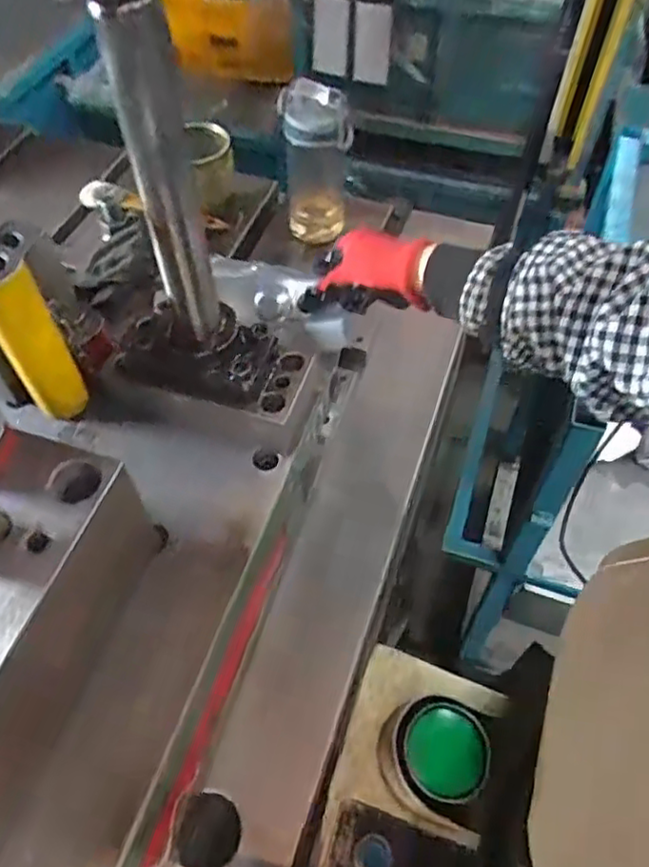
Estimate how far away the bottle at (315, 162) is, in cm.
77.0
